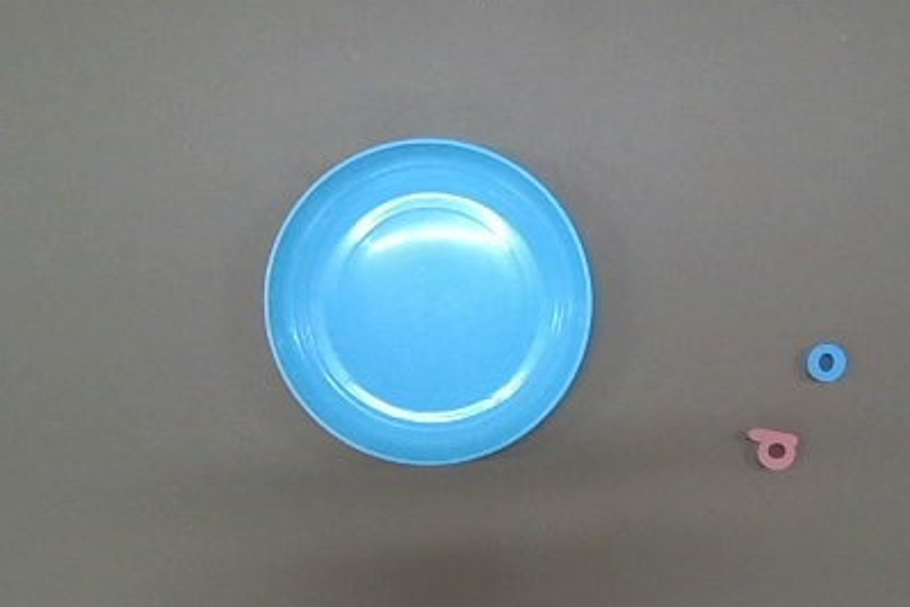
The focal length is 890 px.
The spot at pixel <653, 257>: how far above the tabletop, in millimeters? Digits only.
0

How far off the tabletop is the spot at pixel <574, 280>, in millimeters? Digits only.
18

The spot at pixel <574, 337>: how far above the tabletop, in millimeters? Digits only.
19

